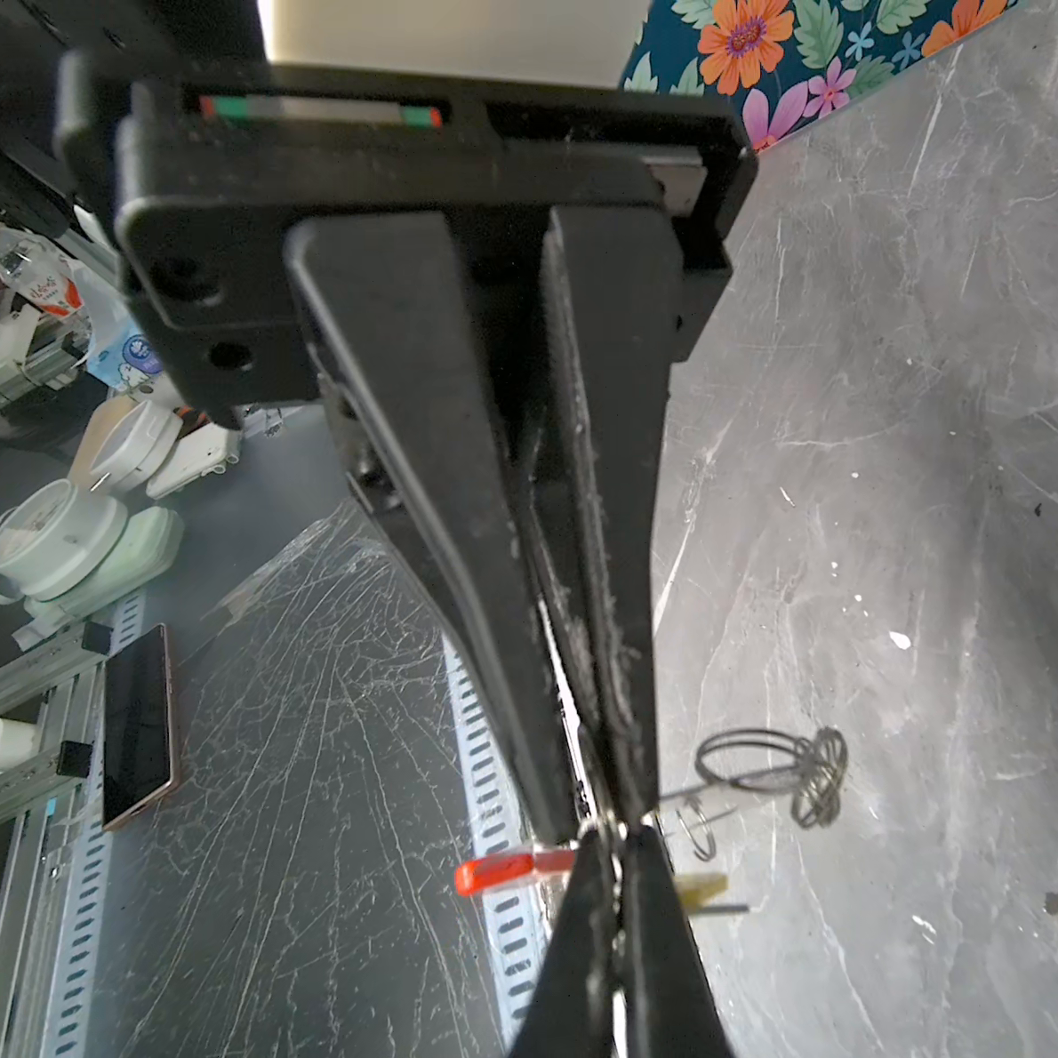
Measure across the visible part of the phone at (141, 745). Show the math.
Physical size ≈ 16.2 cm
Edges: (141, 635), (141, 810)
Size in the image = 810 - 635 = 175 px
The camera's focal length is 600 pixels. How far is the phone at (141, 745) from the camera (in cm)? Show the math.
Depth = focal length × physical size / size in the image = 600 × 16.2 / 175 = 55.5 cm
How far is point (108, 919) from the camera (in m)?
0.49
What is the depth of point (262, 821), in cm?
47.8
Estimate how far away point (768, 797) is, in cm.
37.6
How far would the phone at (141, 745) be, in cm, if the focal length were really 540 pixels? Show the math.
Depth = focal length × physical size / size in the image = 540 × 16.2 / 175 = 50.0 cm
